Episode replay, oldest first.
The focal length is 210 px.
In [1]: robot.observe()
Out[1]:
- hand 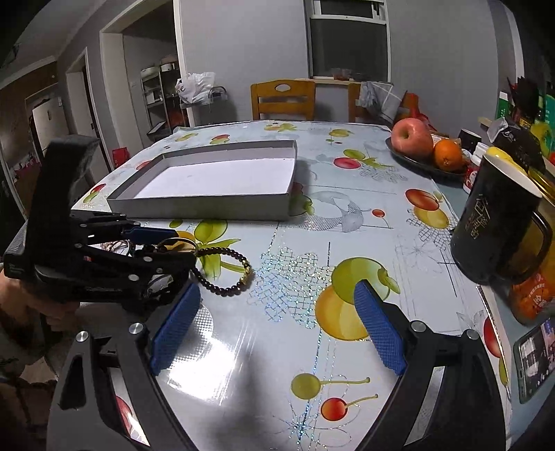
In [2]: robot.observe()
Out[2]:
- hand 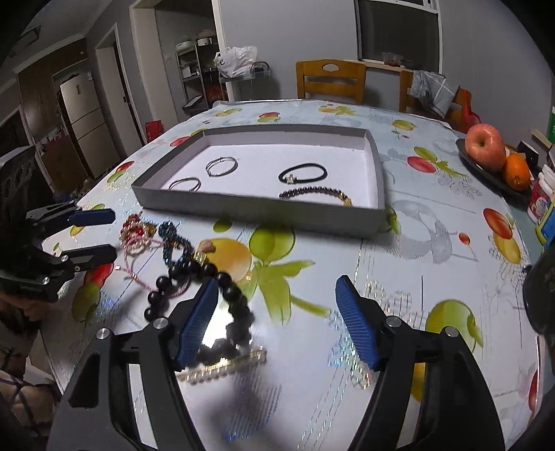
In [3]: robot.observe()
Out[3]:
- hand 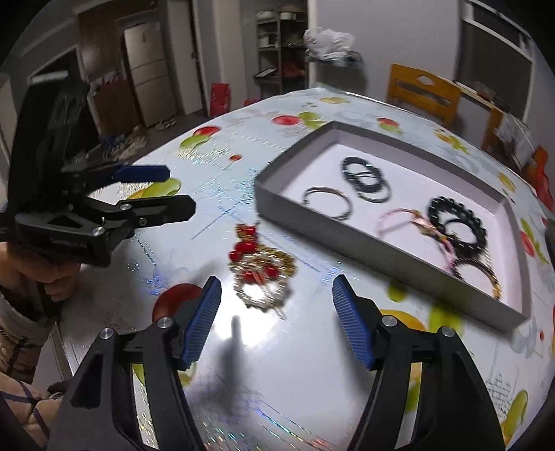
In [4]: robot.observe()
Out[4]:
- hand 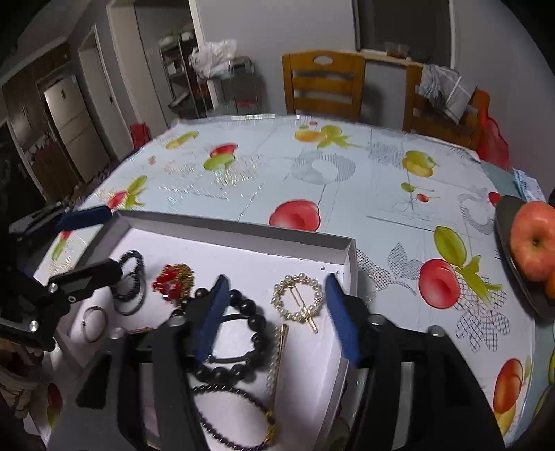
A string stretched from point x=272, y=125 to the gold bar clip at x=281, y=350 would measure forty-one centimetres.
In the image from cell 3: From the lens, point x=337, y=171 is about twenty-four centimetres away.
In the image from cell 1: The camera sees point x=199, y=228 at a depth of twenty-five centimetres.
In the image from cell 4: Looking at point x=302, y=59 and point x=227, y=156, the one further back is point x=302, y=59.
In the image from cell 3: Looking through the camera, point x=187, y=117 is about two hundred sixty-eight centimetres away.
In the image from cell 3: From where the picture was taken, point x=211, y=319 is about ten centimetres away.
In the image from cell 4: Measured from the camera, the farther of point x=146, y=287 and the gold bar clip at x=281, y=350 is point x=146, y=287.
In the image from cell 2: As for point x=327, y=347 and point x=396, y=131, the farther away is point x=396, y=131.
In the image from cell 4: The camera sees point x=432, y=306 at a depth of fourteen centimetres.
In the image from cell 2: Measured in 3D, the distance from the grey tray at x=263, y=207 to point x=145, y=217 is seventeen centimetres.
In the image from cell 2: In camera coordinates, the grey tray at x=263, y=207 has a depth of nineteen centimetres.
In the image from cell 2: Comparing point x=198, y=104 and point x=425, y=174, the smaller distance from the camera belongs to point x=425, y=174.
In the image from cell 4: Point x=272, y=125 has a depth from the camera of forty-two centimetres.
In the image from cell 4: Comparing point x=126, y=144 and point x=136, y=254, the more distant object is point x=126, y=144.
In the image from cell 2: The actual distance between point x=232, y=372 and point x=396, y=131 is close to forty-nine centimetres.
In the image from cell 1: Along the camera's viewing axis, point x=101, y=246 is twenty-three centimetres out.
